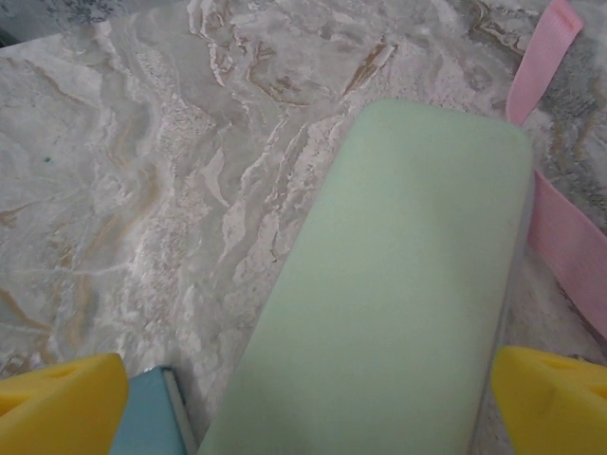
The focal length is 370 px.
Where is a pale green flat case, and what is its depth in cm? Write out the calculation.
Location: (398, 284)
Endpoints: (284, 269), (499, 330)
Apparent size = √((499 - 284)² + (330 - 269)²) = 223 px
Real size ≈ 6.8 cm
Distance = focal length · real size / apparent size = 370 · 6.8 / 223 = 11.3 cm
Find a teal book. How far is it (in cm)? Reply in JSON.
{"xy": [152, 422], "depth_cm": 13.6}
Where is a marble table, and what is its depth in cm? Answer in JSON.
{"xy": [142, 190], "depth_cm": 19.8}
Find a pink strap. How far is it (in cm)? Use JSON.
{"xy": [564, 237], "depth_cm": 16.3}
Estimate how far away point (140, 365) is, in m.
0.158
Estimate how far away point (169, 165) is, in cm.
20.3
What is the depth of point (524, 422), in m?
0.082
